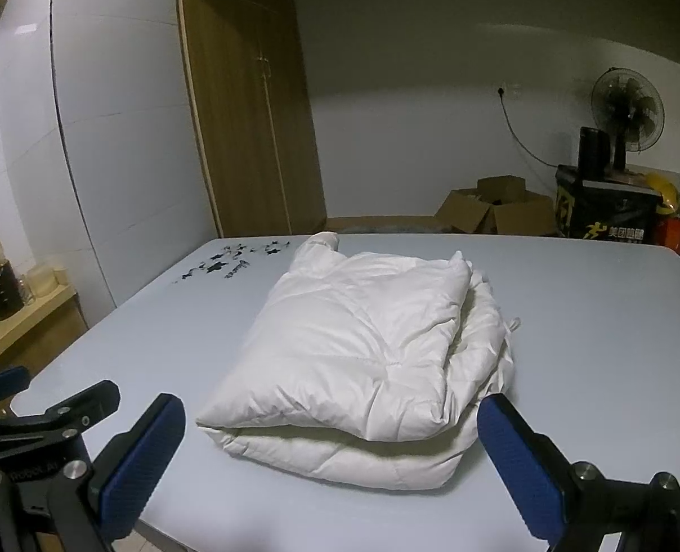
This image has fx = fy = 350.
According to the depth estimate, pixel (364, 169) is 2.10 m from the camera.
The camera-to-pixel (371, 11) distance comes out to 1.63 m.
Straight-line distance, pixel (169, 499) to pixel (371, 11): 2.30 m.
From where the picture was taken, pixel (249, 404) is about 0.28 m away.
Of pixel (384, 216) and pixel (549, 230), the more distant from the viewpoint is pixel (384, 216).
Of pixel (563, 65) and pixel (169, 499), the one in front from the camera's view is pixel (169, 499).
